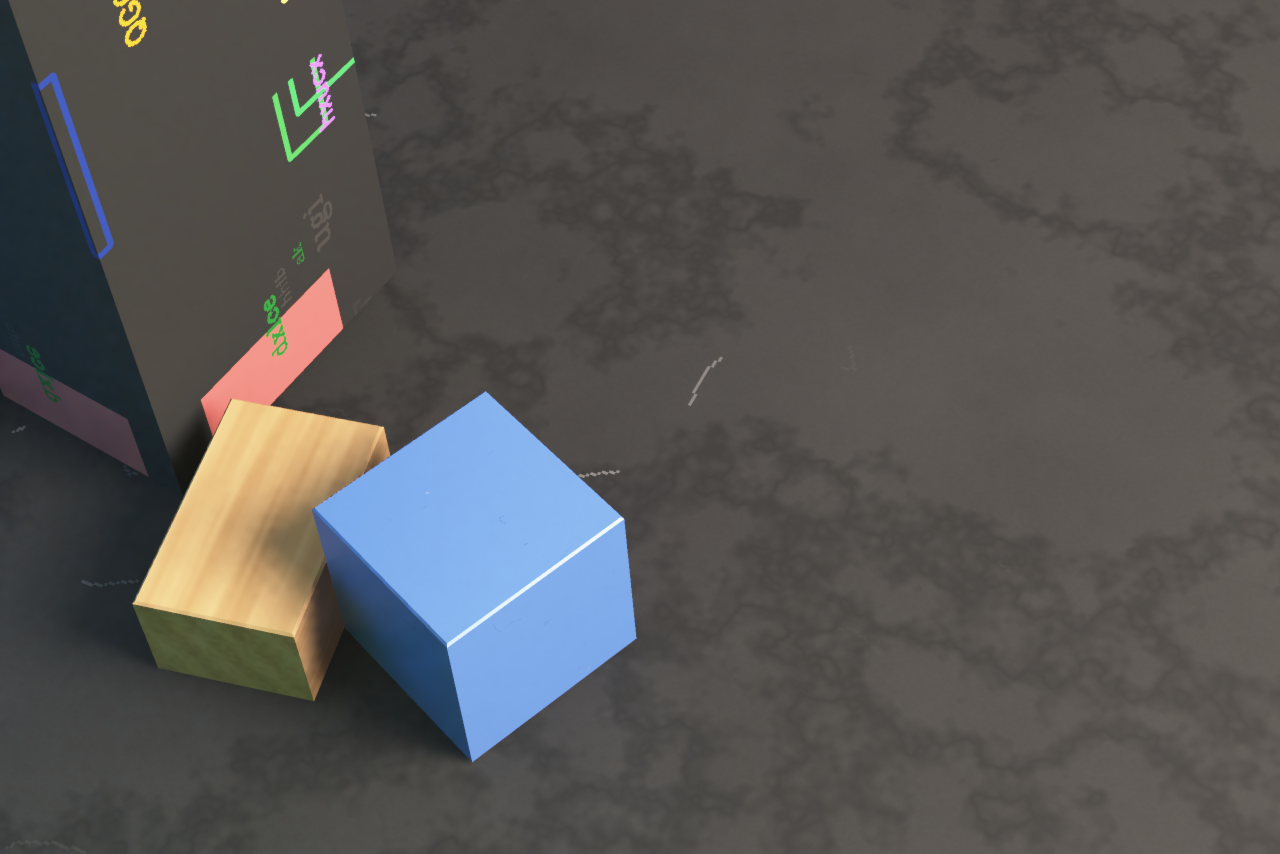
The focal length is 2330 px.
### What depth does the camera see the block at (255, 552) at?
A. 45.3 centimetres B. 29.2 centimetres
A

### Which one is more distant from the lens: the spot at (760, 54) or the spot at (307, 425)?
A. the spot at (307, 425) B. the spot at (760, 54)
B

### Please tell me the depth of the cube at (479, 573) as seen from the camera.
A. 42.6 centimetres B. 13.4 centimetres C. 28.9 centimetres D. 19.7 centimetres
A

### 17 centimetres — is the spot at (469, 618) closer than that to the camera?
A. Yes B. No
B

### How far apart, point to point, are the cube at (479, 573) and the block at (255, 552)?
A. 5.3 centimetres B. 2.8 centimetres C. 10.0 centimetres D. 1.5 centimetres
A

### Of the two, the spot at (562, 433) and the spot at (594, 537), which one is farther back?
A. the spot at (562, 433) B. the spot at (594, 537)
A

### I need the actual distance from the spot at (307, 425) to the spot at (760, 54), not the on-screen one.
A. 7.8 centimetres B. 16.2 centimetres
B

